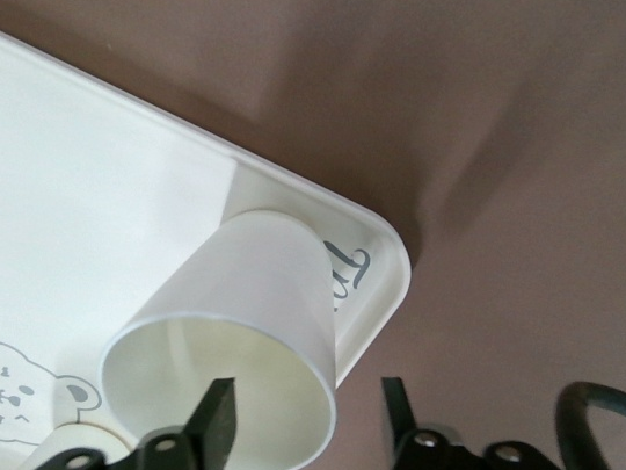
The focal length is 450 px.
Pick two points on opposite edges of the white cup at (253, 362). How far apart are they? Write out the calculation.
Real size ~ 7.0 cm
Edges: (167, 281), (331, 436)
Apparent size = sqrt((331 - 167)**2 + (436 - 281)**2) = 226 px
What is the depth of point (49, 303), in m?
0.24
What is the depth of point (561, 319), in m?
0.21
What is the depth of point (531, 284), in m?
0.21
